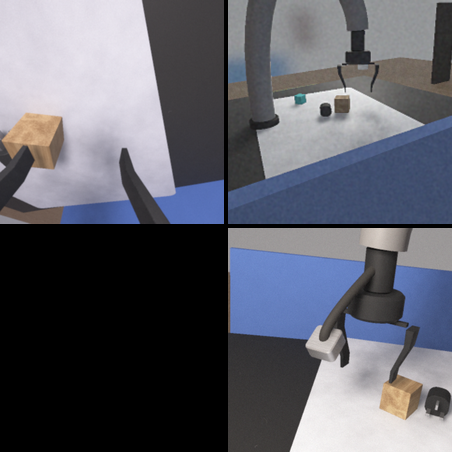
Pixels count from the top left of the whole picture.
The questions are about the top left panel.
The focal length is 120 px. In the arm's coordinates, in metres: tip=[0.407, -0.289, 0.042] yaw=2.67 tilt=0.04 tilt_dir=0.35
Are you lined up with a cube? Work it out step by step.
Cube: at (37, 138)
Where the gripper would land: (83, 115)
Offset right in the picture: about -0.044 m
Offset up in the picture: about -0.001 m
Picture right, in the arm's axes = (cos(yaw), sin(yaw)) = (cos(2.67), sin(2.67)) = (-0.891, 0.454)
Picture up, in the arm's axes = (-sin(yaw), cos(yaw)) = (-0.454, -0.891)
Move = offset right * picture right + offset up * picture up = -0.044 * (-0.891, 0.454) + (-0.001) * (-0.454, -0.891) = (0.040, -0.019) m
Goal = tip + move = (0.407, -0.289) + (0.040, -0.019) = (0.447, -0.308) m
Distance to move = sqrt(0.040^2 + (-0.019)^2) = 0.044 m
Lined up (within 0.02 m)? 0.044 >= 0.02, so no
